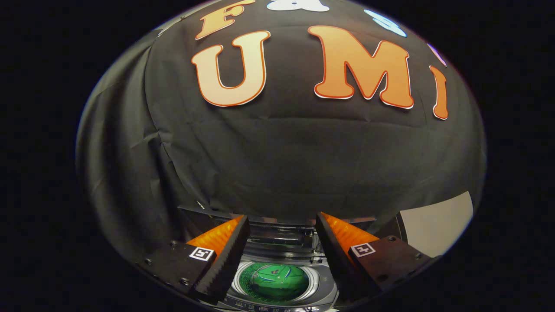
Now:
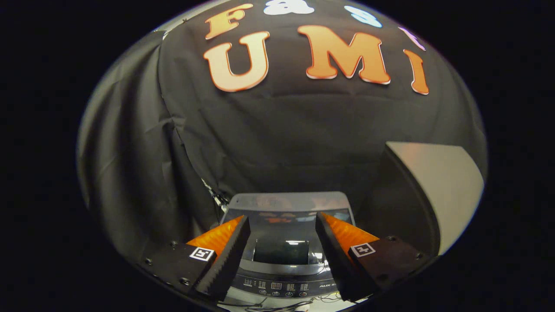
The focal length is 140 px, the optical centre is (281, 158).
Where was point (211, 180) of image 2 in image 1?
[202, 198]
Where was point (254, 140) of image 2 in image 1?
[247, 164]
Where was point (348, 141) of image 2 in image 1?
[354, 172]
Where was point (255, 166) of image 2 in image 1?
[248, 189]
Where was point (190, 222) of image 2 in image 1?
[182, 232]
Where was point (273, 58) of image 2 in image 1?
[272, 67]
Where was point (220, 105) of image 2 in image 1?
[210, 120]
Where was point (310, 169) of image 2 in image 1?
[307, 197]
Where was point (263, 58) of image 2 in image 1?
[260, 67]
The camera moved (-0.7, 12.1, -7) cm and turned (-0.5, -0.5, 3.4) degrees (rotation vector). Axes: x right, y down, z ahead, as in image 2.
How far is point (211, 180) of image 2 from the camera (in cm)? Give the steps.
Match in image 1: (202, 198)
Lens distortion: too large to triangulate
Depth ≈ 74.6 cm
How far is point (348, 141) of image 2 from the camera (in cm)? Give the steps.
Match in image 1: (354, 172)
Lens distortion: too large to triangulate
Depth ≈ 53.2 cm
